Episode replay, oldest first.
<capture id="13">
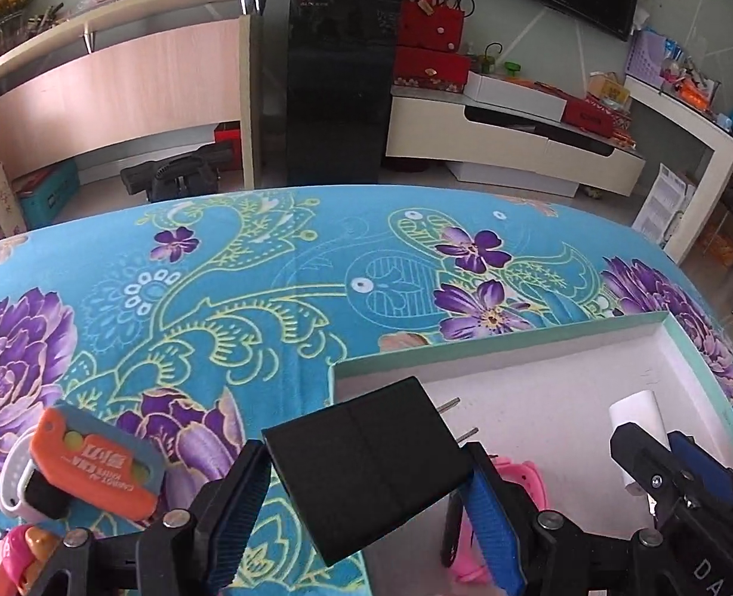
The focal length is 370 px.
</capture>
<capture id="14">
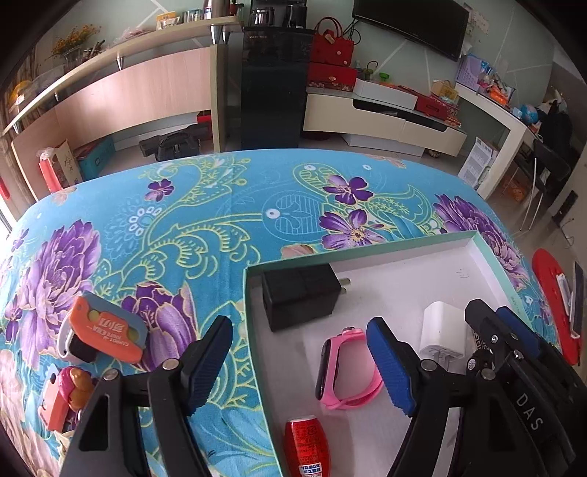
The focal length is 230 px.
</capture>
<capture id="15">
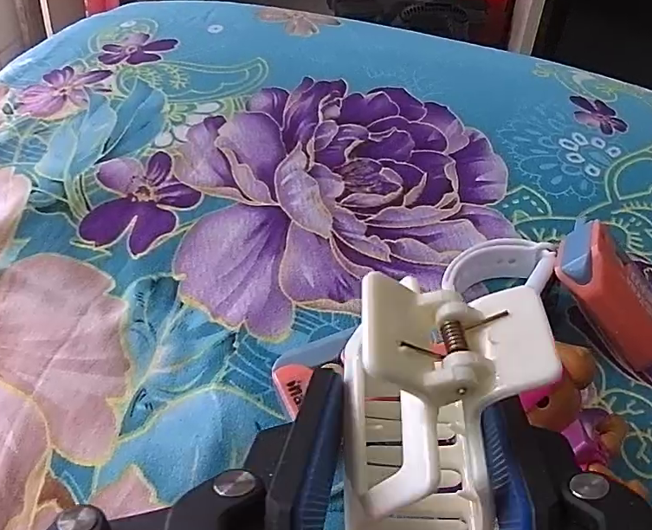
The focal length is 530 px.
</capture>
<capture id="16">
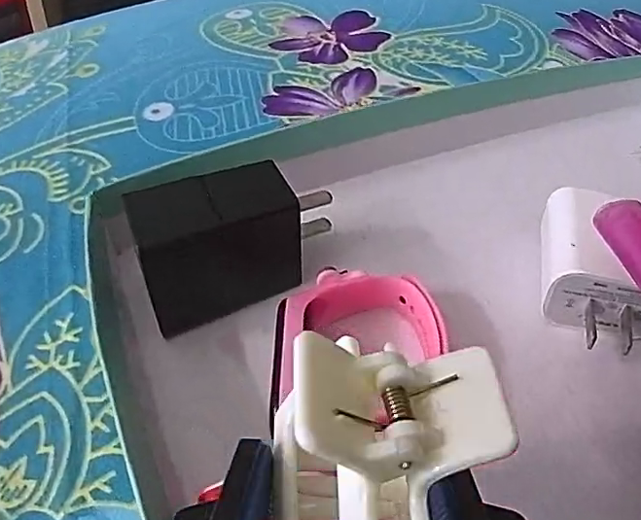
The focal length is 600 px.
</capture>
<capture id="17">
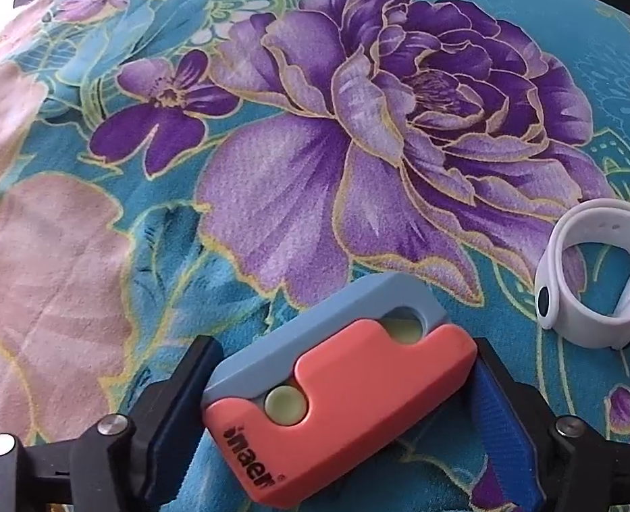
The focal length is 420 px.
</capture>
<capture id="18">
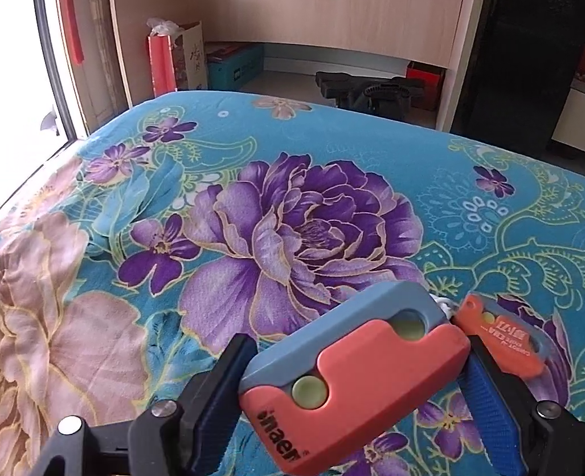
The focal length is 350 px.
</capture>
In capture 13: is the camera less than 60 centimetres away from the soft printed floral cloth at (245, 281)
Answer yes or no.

yes

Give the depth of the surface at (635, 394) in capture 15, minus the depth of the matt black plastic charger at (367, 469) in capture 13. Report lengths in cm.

11.4 centimetres

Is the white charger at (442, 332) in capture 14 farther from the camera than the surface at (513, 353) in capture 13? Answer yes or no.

no

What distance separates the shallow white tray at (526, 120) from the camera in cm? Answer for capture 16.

26.0 centimetres

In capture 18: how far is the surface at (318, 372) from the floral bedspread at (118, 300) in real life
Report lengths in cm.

19.3 centimetres

